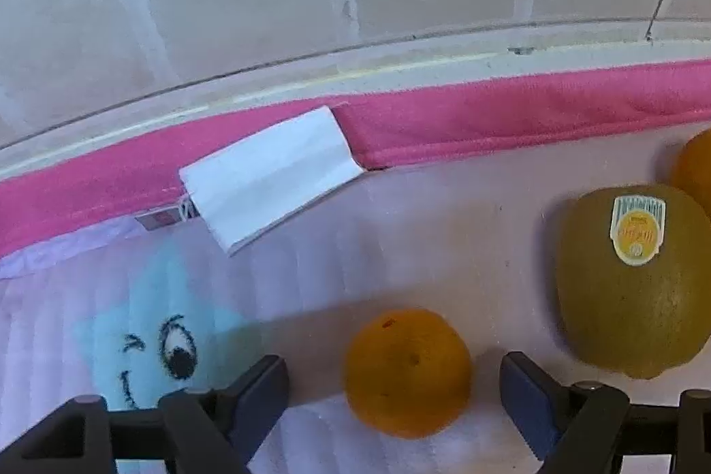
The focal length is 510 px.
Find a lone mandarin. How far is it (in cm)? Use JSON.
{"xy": [407, 372], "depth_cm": 14.1}
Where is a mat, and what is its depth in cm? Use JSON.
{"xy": [448, 209], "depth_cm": 19.5}
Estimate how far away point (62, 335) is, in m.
0.155
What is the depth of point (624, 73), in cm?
21.5
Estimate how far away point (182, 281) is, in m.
0.169
